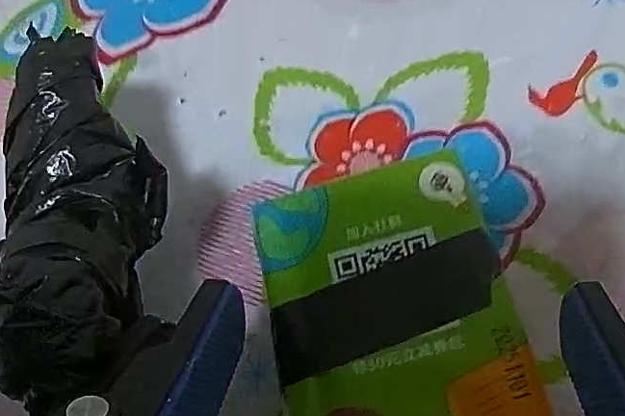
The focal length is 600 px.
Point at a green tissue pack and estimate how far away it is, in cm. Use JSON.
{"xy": [407, 374], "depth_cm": 11.0}
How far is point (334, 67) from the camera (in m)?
0.194
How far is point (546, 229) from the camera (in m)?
0.152
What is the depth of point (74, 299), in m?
0.100
